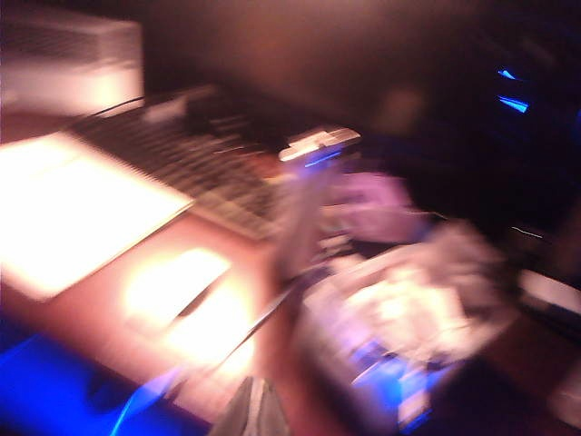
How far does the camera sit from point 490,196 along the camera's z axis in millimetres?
1015

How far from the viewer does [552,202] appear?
101.0 centimetres

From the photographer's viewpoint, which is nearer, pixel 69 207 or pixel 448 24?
pixel 69 207

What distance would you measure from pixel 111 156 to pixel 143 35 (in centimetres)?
34.9

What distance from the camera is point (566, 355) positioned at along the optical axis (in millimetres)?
579

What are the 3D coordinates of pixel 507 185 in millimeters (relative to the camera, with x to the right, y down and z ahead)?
(531, -85, 1054)

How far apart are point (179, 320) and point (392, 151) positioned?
0.560 meters

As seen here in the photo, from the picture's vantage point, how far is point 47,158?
0.675 metres

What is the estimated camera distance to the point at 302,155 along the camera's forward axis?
1.629 ft

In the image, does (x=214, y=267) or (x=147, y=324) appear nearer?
(x=147, y=324)

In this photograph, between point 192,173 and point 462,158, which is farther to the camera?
point 462,158

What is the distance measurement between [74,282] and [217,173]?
0.323 m

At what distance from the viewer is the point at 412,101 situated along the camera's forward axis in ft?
2.602

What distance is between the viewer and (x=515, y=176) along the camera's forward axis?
1.044 m

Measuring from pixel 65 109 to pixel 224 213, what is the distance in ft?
1.496

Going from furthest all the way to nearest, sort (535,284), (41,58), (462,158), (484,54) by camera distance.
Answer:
(462,158) → (484,54) → (41,58) → (535,284)

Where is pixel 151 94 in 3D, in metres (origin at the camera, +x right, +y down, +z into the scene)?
(-0.329, -0.280, 0.926)

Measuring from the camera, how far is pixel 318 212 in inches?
20.96

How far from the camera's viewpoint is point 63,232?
539 mm

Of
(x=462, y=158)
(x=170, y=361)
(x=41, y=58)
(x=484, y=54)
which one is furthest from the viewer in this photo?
(x=462, y=158)

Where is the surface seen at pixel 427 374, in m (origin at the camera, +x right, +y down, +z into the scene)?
(0.118, 0.142, 0.378)

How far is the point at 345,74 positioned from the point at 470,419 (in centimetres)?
63.0

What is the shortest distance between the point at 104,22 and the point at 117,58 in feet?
0.227
